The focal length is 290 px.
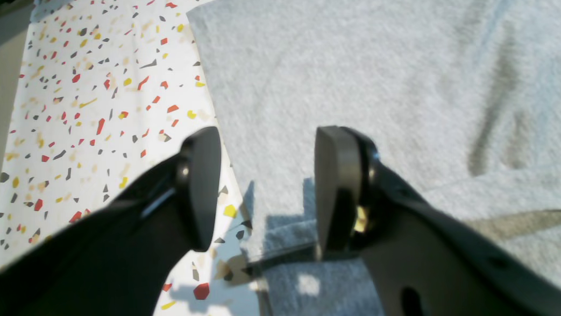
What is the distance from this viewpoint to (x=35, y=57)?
45.5 cm

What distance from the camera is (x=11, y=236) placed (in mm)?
319

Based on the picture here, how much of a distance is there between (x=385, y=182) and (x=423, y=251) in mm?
24

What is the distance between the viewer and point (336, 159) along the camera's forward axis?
87 millimetres

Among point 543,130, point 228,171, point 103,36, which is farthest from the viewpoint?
point 103,36

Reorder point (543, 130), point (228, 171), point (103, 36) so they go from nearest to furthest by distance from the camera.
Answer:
point (543, 130) → point (228, 171) → point (103, 36)

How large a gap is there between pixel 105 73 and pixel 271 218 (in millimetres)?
303

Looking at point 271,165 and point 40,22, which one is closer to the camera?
point 271,165

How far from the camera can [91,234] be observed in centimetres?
6.0

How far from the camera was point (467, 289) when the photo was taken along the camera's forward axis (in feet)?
0.175

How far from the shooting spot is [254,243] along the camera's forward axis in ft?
0.734

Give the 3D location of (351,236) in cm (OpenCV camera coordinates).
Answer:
(2.2, 2.4, 8.9)

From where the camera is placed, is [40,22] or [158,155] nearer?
[158,155]

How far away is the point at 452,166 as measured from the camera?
0.636 ft

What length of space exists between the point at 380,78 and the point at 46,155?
1.280ft

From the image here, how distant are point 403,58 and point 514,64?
72 millimetres

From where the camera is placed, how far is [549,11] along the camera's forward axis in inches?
8.22

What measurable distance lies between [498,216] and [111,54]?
1.449ft

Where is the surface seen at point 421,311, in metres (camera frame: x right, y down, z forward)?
(0.033, 0.036, 0.067)

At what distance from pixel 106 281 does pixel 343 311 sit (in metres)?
0.155

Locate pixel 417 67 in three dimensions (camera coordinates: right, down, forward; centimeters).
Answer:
(10.5, -7.0, 22.8)

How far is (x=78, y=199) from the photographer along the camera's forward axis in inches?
12.06
